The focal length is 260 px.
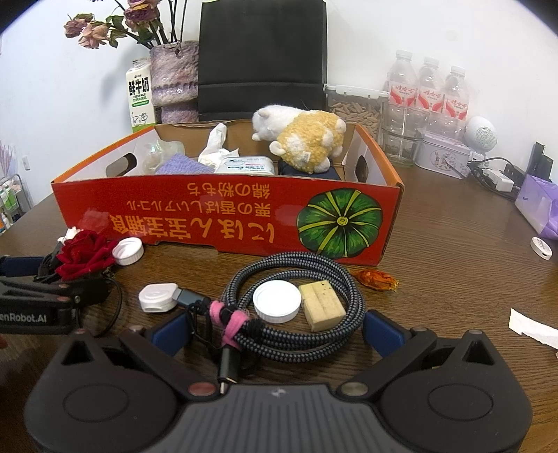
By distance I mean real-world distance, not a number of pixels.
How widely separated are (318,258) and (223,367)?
4.12 inches

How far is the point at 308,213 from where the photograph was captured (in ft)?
0.57

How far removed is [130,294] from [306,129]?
219mm

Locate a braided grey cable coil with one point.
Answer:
(351, 290)

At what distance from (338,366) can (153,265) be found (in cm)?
16.2

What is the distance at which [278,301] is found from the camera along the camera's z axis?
6.23 inches

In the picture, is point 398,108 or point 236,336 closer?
point 236,336

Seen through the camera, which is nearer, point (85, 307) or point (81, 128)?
point (85, 307)

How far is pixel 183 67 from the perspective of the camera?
42.1 centimetres

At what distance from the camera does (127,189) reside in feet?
0.59

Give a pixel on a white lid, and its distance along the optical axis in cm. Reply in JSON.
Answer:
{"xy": [277, 301], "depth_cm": 15.8}

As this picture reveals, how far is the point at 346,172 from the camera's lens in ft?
1.10

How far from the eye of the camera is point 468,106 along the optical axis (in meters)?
0.39

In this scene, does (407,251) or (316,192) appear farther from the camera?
(407,251)

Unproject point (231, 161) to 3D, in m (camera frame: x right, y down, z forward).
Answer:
(-0.052, -0.097, 0.263)

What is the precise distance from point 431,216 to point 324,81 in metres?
0.32

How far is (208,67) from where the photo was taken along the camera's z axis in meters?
0.41

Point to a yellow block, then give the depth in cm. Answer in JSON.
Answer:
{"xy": [323, 305], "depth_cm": 15.6}

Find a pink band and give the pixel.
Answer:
(235, 329)

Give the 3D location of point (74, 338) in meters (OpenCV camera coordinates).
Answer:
(-0.072, 0.030, 0.066)

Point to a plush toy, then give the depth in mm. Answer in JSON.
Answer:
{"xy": [303, 136], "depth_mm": 238}

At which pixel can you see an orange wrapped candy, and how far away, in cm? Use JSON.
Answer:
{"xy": [377, 279], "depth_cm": 17.1}

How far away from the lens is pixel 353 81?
462 millimetres
